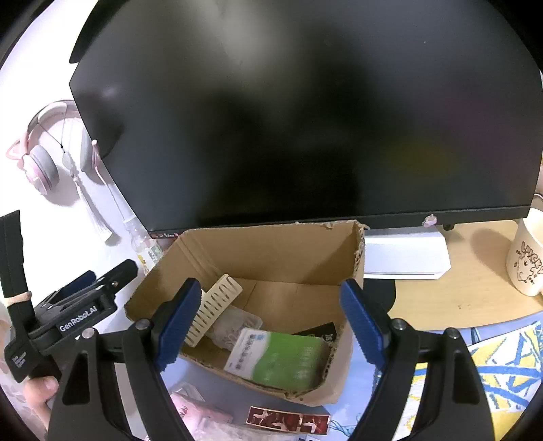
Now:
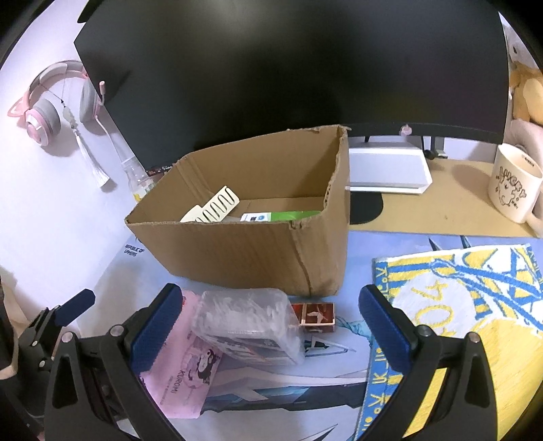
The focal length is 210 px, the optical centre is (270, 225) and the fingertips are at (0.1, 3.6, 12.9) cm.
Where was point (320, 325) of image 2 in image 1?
[313, 434]
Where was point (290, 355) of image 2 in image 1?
out of view
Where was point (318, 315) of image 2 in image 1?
[313, 426]
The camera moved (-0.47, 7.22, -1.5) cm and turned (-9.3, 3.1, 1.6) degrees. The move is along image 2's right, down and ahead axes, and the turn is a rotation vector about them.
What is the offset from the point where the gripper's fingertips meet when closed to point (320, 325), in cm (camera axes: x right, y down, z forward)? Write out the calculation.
Match in image 1: (313, 434)
Lens distortion: too large to triangulate
Depth ≈ 14.7 cm
Right of the camera ≈ 3.9 cm
Down from the camera ≈ 7.8 cm
From the fingertips = (right, down, depth) - fingertips = (3.9, 7.8, 14.7) - (0.1, 3.6, 12.9) = (3.8, 4.2, 1.8) cm
Is that point where the fingertips would close? no
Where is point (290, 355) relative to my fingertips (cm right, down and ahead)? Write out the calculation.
Match in image 1: out of view, so can't triangulate
Depth ≈ 11.6 cm
Right of the camera ≈ 1.3 cm
Down from the camera ≈ 8.4 cm
From the fingertips = (right, down, depth) - fingertips = (1.3, 8.4, 11.6) - (0.1, 3.6, 12.9) = (1.2, 4.8, -1.3) cm
Is that point where the fingertips would close? no
